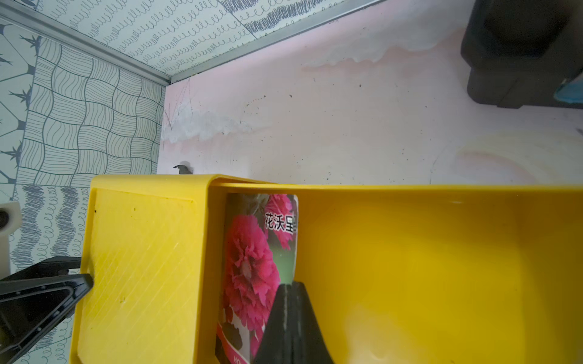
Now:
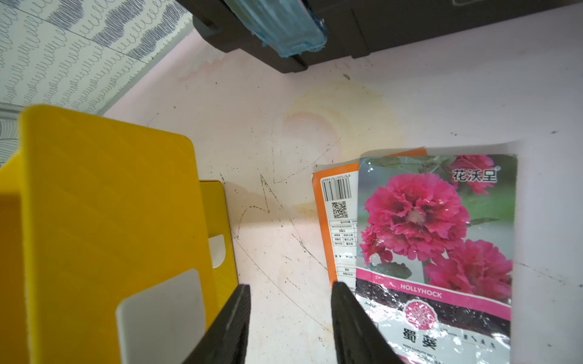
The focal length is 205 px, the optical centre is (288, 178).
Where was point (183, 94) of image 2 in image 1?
[307, 85]
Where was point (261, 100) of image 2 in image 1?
[427, 123]
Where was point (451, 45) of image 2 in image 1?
out of view
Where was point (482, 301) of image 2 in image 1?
out of view
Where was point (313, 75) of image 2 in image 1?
[522, 117]
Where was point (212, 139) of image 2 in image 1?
[339, 144]
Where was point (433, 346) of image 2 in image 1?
out of view
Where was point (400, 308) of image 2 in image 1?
out of view
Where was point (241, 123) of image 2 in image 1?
[387, 140]
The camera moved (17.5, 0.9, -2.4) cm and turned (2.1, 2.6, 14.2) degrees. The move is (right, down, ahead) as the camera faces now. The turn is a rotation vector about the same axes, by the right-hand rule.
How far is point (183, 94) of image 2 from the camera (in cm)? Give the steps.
In image 1: (307, 85)
Lens distortion: small, but non-square pixels can throw off triangulation
Estimated depth ≈ 37.6 cm
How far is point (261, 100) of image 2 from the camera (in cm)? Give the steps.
In image 1: (427, 123)
Lens distortion: small, but non-square pixels can throw off triangulation
Estimated depth ≈ 28.1 cm
